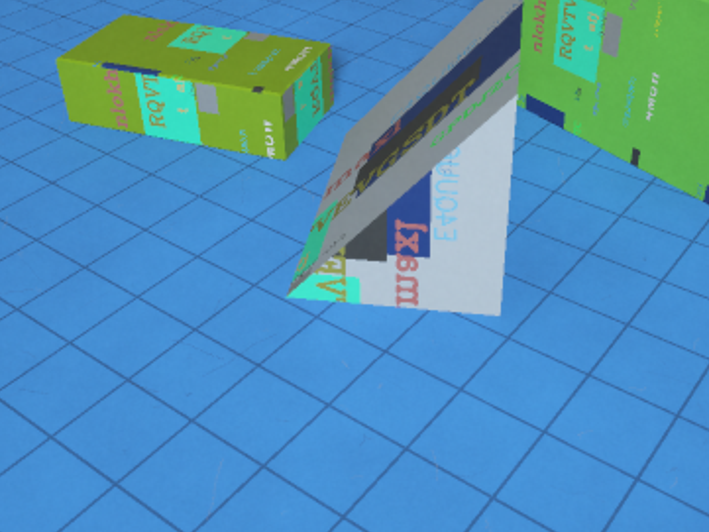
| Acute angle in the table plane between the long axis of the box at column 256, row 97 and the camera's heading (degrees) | 67 |
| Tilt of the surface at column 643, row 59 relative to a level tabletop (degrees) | 90 |
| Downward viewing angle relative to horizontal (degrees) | 38 |
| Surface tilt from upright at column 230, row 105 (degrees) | 0 |
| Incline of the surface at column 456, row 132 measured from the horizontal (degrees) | 48 |
